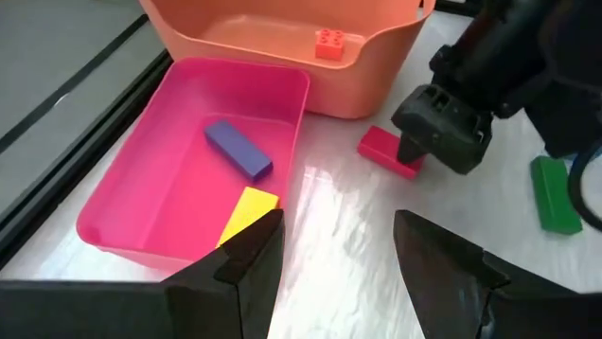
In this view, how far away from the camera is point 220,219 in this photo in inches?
10.37

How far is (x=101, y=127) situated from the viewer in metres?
0.300

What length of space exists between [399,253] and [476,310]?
1.50 inches

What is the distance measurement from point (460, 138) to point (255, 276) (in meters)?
0.142

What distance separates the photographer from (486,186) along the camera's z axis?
290 mm

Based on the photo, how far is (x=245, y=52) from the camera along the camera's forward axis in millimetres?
274

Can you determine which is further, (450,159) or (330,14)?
(330,14)

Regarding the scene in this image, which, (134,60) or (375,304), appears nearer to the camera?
(375,304)

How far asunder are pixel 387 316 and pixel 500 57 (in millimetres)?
188

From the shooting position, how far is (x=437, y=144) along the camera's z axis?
17.1 centimetres

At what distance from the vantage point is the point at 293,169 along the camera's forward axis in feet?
0.966

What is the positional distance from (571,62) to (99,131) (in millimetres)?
350

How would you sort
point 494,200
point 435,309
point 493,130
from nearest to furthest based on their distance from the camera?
point 435,309 → point 494,200 → point 493,130

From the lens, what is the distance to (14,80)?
1568mm

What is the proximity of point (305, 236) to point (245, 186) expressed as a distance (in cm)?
7.2

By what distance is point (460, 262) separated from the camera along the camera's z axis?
0.219 ft

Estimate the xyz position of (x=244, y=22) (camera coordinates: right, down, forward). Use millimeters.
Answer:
(-77, -202, 421)

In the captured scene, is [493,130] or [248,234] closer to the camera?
[248,234]

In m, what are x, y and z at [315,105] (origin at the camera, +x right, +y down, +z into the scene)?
(0.015, -0.065, 0.313)

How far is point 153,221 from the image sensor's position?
0.260 metres

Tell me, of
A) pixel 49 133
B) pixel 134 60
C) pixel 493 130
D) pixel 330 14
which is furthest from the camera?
pixel 134 60

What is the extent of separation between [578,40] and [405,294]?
0.622 ft

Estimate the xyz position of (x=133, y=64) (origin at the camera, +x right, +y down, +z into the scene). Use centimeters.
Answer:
(-91.0, -57.0, 166.9)
